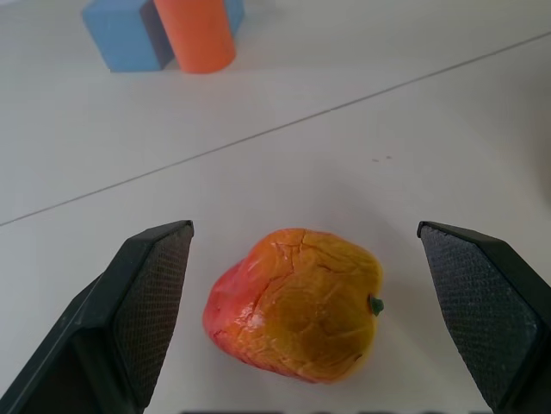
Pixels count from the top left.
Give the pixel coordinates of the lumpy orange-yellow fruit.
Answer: (x=297, y=315)
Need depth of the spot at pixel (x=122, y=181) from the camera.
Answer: around 21.5 cm
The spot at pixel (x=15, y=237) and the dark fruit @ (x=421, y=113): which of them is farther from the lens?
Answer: not in the image
